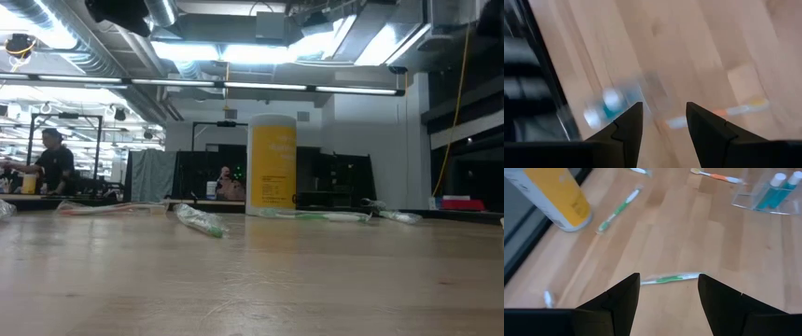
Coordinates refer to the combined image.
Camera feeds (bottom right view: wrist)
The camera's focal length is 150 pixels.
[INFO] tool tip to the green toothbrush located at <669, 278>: 23.9cm
